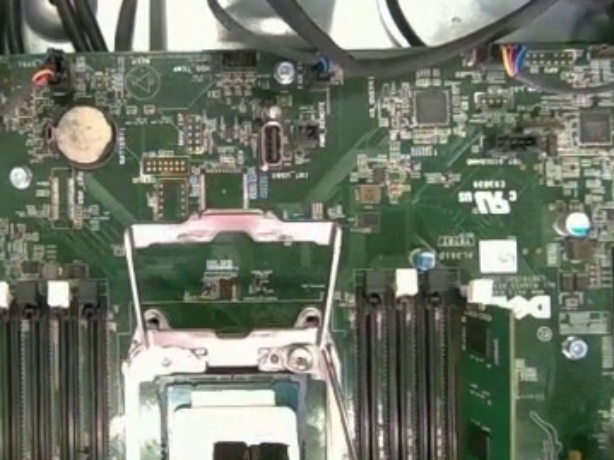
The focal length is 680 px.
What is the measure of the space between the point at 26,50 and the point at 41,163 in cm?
4.8

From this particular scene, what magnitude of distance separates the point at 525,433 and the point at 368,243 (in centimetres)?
8.7

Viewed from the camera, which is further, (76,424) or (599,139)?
(599,139)

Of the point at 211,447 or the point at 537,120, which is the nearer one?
the point at 211,447

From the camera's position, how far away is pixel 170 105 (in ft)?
0.773

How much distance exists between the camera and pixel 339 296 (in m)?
0.243

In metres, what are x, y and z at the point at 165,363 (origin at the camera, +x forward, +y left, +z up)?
(0.230, 0.049, -0.046)

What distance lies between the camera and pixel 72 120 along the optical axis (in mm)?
225

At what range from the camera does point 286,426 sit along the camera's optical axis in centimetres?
23.3

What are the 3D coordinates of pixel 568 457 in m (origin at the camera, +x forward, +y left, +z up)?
(0.248, -0.088, -0.078)

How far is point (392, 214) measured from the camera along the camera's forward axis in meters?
0.246

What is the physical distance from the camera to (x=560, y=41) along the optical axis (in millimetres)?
264

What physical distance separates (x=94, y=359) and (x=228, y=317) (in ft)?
0.160

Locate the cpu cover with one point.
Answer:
(231,223)

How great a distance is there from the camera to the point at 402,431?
24.4 cm

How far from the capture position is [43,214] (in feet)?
0.754

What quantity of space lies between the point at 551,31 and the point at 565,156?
5.0 centimetres
